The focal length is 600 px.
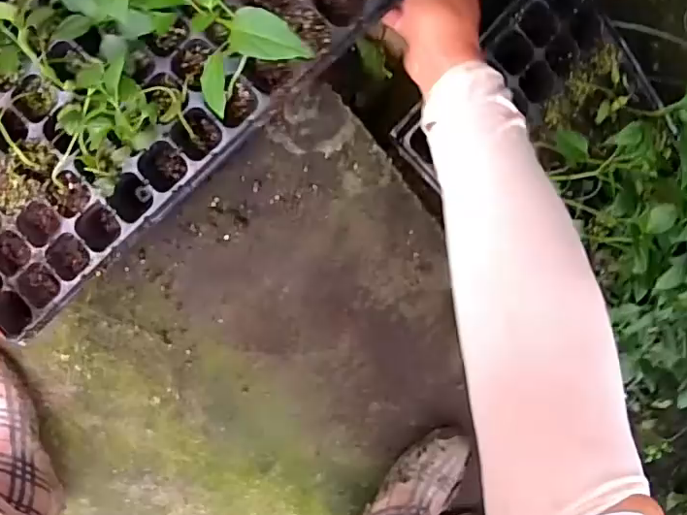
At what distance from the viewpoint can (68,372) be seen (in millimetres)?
618

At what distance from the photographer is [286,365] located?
2.105 feet

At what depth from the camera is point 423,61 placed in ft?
1.36

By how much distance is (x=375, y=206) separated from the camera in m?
0.59

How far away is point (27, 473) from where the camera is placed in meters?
0.58

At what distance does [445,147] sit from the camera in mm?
390

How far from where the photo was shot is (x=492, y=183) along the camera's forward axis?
1.149ft

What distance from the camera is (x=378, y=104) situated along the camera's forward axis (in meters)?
0.64

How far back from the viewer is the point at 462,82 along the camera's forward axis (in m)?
0.38
